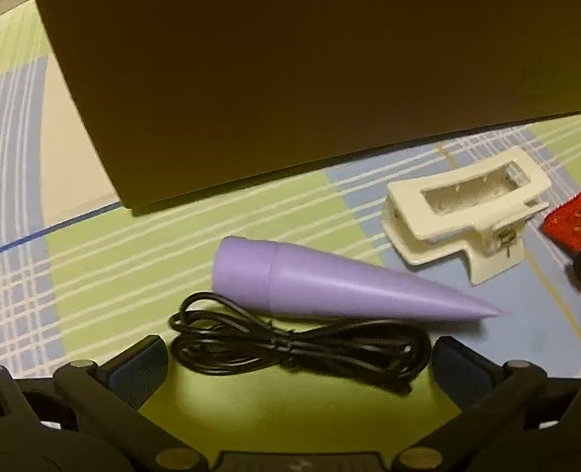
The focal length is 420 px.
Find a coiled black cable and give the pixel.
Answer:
[294,350]

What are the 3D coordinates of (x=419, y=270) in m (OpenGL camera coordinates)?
(0.058, -0.015, -0.182)

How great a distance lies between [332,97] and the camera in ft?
0.56

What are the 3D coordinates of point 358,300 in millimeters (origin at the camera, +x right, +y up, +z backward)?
(24, -23, -143)

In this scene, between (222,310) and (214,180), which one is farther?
(214,180)

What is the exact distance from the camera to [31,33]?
28.1 cm

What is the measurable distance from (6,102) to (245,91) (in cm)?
20.6

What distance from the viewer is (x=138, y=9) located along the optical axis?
0.11 metres

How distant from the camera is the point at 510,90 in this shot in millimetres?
201

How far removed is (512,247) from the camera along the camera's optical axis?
6.99 inches

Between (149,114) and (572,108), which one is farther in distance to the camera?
(572,108)

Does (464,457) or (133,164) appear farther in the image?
(133,164)

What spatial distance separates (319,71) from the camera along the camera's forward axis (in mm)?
154

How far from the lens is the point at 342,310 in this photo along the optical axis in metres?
0.14

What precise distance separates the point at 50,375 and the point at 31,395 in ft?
0.28

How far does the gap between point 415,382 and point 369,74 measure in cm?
12.8

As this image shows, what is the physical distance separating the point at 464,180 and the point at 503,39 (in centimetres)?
7.3

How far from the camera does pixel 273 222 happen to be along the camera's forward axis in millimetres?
194
